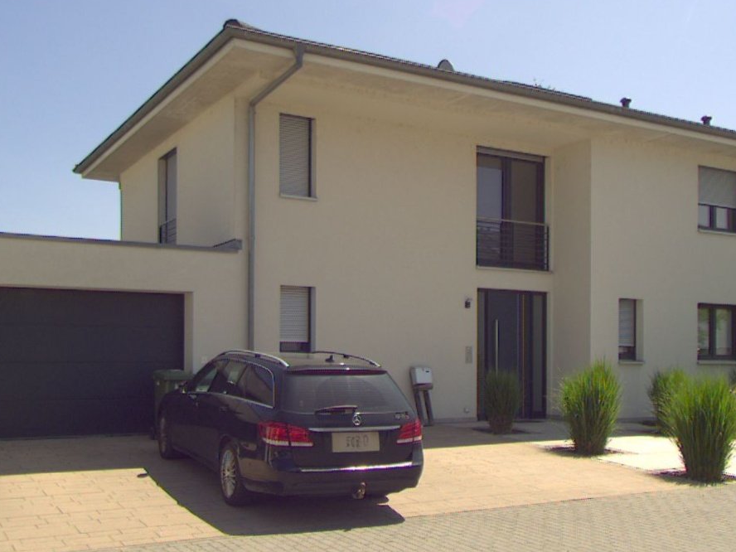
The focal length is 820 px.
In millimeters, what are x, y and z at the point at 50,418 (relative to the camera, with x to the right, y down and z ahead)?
(-4904, 2098, 12107)

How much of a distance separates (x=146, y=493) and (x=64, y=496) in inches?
32.7

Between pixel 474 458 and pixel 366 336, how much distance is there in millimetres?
4121

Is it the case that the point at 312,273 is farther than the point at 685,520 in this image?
Yes

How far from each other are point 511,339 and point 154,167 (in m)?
8.17

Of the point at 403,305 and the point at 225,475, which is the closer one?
the point at 225,475

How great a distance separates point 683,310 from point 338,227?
8.09 meters

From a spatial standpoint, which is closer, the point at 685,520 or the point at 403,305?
the point at 685,520

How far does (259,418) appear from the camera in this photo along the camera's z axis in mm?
7468

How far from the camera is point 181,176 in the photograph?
15.5 metres

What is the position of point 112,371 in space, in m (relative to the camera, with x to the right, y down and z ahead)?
(-4.09, 1.45, 12.69)

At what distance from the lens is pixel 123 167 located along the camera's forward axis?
62.7 ft

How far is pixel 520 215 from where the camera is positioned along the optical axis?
18052 millimetres

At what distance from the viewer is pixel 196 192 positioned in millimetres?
14860

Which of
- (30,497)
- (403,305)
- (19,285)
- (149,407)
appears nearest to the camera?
(30,497)

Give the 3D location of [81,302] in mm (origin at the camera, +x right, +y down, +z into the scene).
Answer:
(-4515, 388, 12552)

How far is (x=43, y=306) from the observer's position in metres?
12.2

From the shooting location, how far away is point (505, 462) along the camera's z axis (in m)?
11.0

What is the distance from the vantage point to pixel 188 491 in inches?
338

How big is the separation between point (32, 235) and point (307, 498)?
623 centimetres

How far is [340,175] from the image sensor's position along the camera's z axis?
1480 cm

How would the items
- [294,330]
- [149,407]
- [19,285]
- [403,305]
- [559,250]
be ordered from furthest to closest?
[559,250] → [403,305] → [294,330] → [149,407] → [19,285]

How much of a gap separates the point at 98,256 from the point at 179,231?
3.38m
